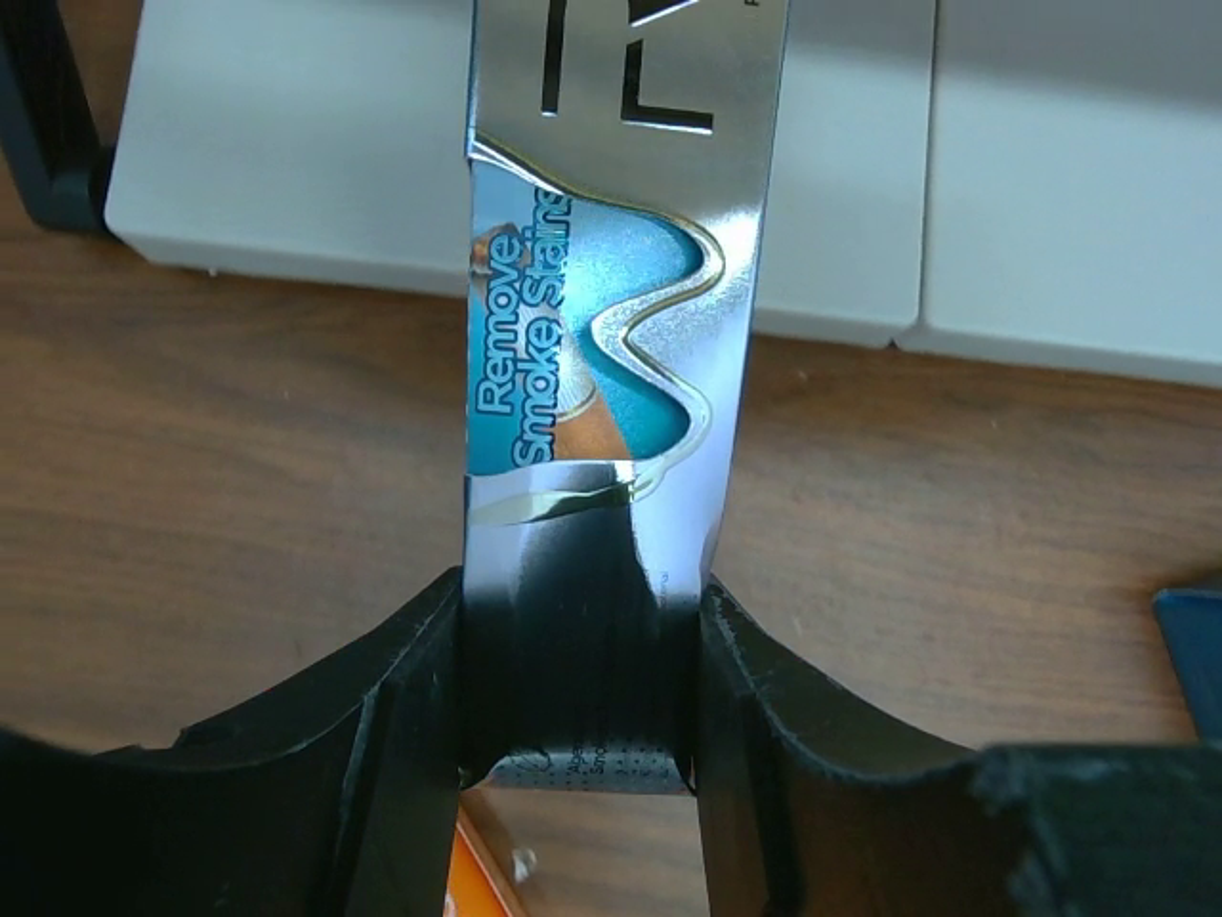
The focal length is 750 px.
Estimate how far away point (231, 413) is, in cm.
22.6
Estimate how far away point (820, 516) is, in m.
0.23
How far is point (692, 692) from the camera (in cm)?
12.3
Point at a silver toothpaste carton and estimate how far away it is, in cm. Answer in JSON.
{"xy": [621, 123], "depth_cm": 10.8}
